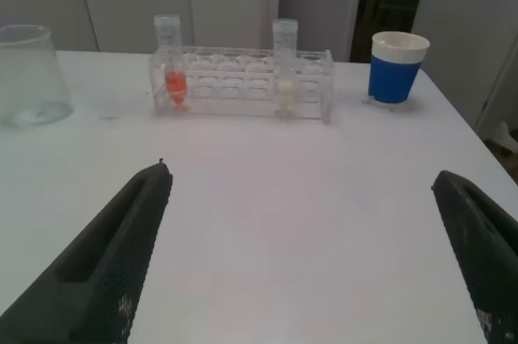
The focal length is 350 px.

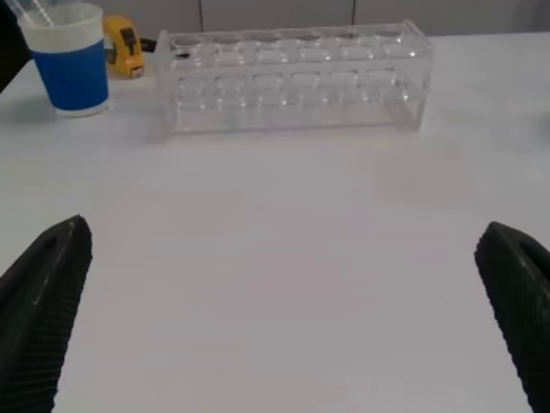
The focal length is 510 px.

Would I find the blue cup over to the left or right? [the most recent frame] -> left
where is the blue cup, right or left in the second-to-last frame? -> right
